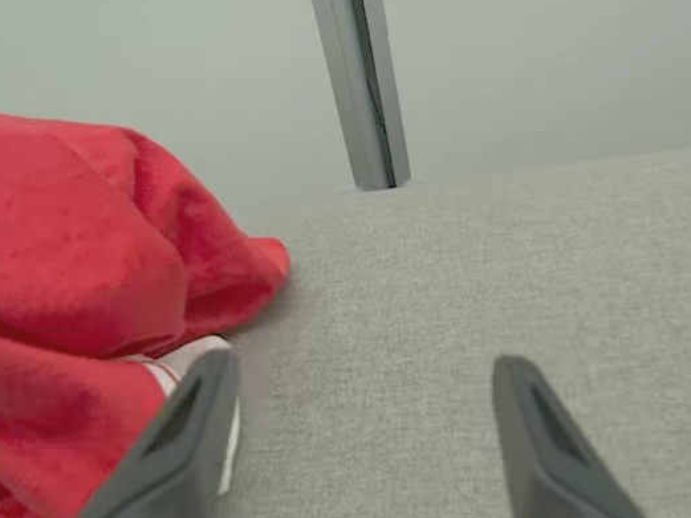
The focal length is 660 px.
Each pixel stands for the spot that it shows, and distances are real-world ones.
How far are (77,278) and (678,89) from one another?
2.034 feet

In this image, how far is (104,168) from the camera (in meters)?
0.227

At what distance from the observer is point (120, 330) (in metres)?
0.194

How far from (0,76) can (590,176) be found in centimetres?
64.4

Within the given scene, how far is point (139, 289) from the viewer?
0.200 metres

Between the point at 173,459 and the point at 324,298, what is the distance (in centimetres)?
22.1

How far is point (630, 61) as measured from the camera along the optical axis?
0.628 meters

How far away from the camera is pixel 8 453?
175mm

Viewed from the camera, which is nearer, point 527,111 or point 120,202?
point 120,202

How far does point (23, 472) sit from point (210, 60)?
0.584 m

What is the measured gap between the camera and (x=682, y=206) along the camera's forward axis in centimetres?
31.5

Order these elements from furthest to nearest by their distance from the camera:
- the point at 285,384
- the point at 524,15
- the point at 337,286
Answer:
the point at 524,15 > the point at 337,286 > the point at 285,384

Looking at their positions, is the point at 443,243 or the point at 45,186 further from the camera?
the point at 443,243

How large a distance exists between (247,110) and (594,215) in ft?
1.544

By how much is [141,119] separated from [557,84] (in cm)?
43.7

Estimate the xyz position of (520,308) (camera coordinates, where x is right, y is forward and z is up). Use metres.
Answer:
(0.071, 0.262, -0.020)

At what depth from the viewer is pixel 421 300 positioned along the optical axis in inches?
11.09

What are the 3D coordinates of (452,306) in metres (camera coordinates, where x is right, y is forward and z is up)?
(0.045, 0.273, -0.020)

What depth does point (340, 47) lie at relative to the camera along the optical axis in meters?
0.671

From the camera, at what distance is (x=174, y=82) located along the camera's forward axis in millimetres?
711

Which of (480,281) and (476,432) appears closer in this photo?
(476,432)

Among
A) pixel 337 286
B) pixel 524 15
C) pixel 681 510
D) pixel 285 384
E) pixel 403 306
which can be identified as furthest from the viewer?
pixel 524 15

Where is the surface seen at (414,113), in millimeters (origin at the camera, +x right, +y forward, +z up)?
(71, 691, 150)
